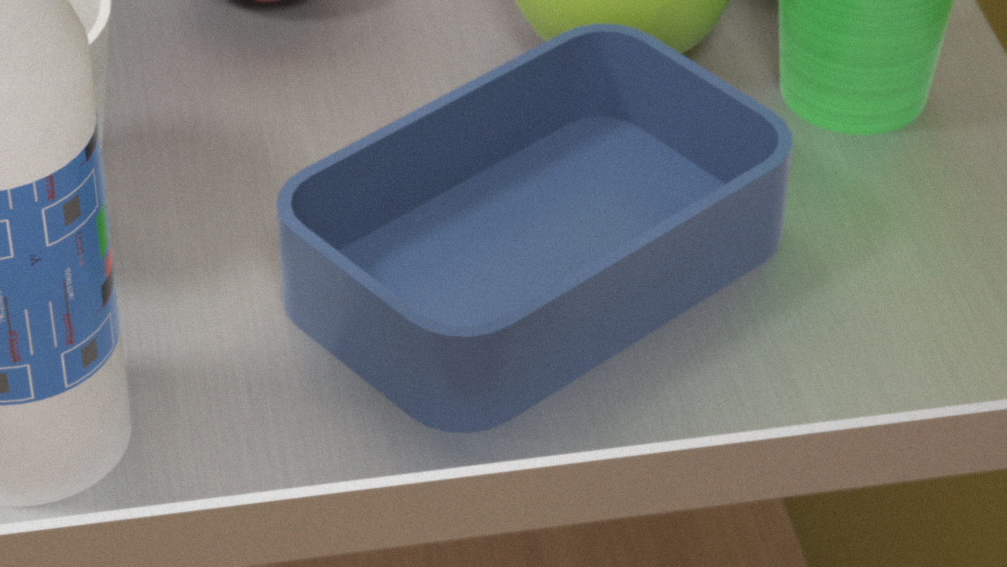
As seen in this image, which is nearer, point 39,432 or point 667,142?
point 39,432

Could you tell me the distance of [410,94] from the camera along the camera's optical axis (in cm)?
88.9

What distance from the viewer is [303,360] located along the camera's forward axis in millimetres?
786

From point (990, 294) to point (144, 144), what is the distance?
0.931ft

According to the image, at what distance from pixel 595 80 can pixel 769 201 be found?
3.52 inches

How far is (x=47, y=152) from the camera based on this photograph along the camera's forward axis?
664 mm

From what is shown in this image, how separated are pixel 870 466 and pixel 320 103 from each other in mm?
233

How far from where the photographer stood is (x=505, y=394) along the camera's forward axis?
75.9 cm

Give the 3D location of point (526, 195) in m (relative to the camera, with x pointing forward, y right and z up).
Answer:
(0.843, 0.007, 0.029)

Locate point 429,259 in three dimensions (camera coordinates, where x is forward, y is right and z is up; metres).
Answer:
(0.818, -0.023, 0.008)

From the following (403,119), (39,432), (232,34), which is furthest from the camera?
(232,34)

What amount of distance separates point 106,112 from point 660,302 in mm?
213

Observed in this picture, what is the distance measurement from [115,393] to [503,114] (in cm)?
17.7

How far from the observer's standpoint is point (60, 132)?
66.4 cm

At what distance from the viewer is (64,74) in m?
0.66

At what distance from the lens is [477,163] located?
0.85 meters

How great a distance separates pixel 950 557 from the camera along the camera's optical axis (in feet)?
5.12

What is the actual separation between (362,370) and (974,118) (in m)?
0.24

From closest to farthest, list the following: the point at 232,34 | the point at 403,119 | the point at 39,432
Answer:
1. the point at 39,432
2. the point at 403,119
3. the point at 232,34

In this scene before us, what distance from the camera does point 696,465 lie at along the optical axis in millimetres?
768

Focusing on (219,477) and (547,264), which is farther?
(547,264)

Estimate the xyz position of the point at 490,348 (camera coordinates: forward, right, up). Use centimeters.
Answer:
(74.3, -0.4, -1.9)
